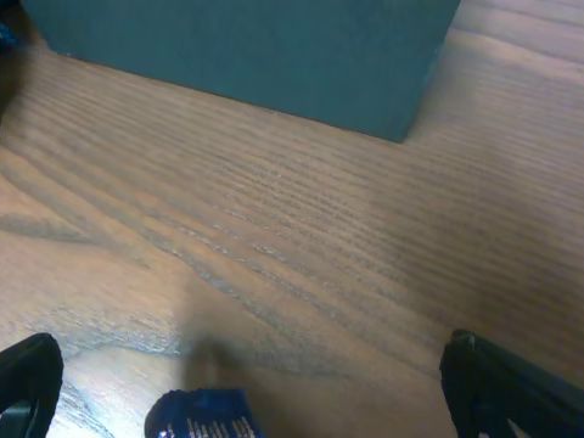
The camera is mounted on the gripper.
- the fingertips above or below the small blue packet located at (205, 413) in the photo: above
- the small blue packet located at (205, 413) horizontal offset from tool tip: 1.3 cm to the left
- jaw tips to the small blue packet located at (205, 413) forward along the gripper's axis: 1.1 cm
